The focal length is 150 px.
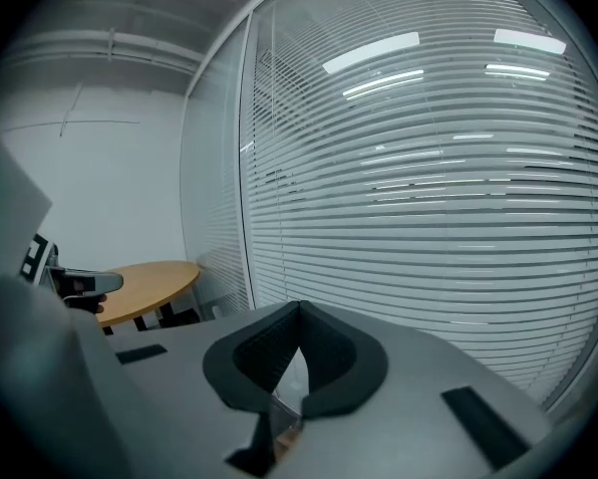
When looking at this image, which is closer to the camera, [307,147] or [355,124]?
[355,124]

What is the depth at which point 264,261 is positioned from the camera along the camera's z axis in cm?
43.5

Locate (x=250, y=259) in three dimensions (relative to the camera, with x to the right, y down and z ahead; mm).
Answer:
(-156, 65, 474)

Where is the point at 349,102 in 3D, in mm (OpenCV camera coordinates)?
(98, -263, 221)

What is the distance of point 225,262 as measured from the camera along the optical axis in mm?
614

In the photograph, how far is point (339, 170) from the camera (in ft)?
0.868

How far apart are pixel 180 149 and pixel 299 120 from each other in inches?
50.09

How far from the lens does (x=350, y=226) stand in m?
0.271

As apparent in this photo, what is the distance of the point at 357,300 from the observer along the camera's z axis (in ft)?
0.933

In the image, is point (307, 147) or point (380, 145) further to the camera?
point (307, 147)

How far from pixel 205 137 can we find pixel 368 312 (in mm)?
1000

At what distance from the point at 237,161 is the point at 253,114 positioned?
0.527ft

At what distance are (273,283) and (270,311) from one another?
1.155ft

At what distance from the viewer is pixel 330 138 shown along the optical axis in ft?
0.859

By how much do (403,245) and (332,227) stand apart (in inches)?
5.28

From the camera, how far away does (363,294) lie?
0.275 m

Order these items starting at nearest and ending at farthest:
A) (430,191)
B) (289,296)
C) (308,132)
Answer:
(430,191) < (308,132) < (289,296)

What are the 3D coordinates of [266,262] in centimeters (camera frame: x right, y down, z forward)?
(-9.4, 6.7, 42.9)

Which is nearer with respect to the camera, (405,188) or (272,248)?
(405,188)

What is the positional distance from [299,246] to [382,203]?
0.658ft

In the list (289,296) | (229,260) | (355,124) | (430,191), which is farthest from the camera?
(229,260)

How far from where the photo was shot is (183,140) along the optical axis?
935mm

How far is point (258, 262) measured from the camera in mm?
452
